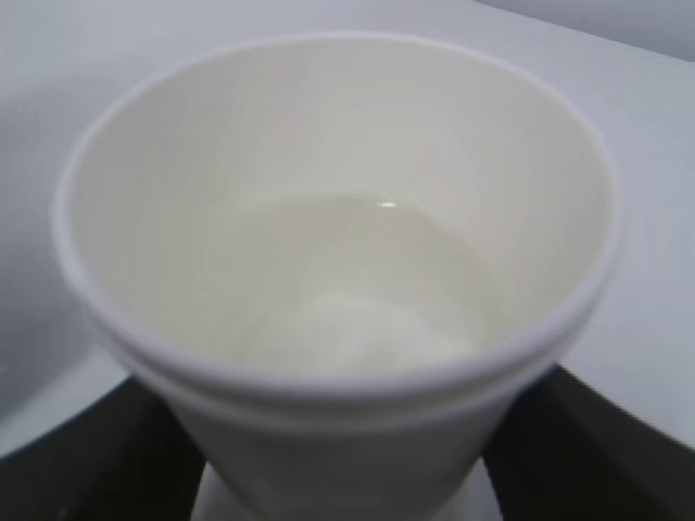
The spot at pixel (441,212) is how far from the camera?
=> about 4.8in
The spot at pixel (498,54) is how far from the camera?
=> about 12.7in
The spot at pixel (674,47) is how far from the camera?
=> about 13.4in
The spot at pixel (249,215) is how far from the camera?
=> about 4.7in
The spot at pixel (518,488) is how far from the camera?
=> about 3.8in
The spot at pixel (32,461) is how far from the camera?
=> about 2.7in
